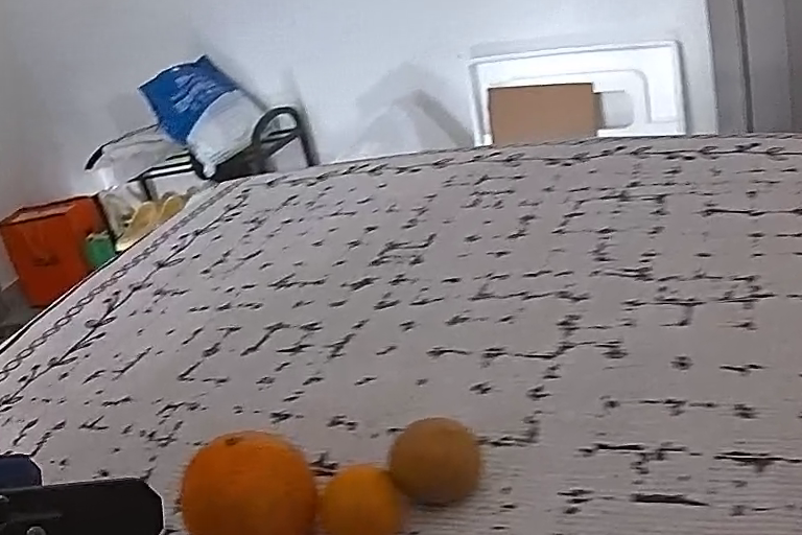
Pretend the robot grabs the brownish fruit located at (x=435, y=461) and brings it to the cloth located at (x=650, y=341). Does the gripper carry it left or right in the frame?
A. right
B. left
-> A
Toward which side of the frame must the cloth located at (x=650, y=341) be moved to get to the small orange located at (x=362, y=507)? Select left or right.
A. right
B. left
-> B
Which way must the big orange located at (x=248, y=497) move to be centred horizontally in the photo, right or left?
A. right
B. left
-> A
Fingers open to 2 inches. Is the brownish fruit located at (x=435, y=461) narrow enough for them?
A. Yes
B. No
-> A
In the image, should the brownish fruit located at (x=435, y=461) move up or down to reach the cloth located at (x=650, y=341)?
A. up
B. down
-> A
To put the cloth located at (x=650, y=341) at the big orange located at (x=248, y=497), which way in the frame must it move? Select up or down.
A. down
B. up
-> A
The cloth located at (x=650, y=341) won't move. To reach it, does the small orange located at (x=362, y=507) go up or down in the image?
A. down
B. up
-> B
